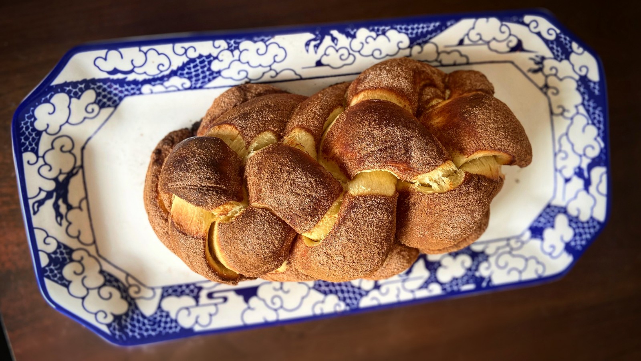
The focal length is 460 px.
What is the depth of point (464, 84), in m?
0.287
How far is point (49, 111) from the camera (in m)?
0.306
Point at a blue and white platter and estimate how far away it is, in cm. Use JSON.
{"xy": [182, 82], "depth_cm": 31.4}
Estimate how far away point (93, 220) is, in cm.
32.4
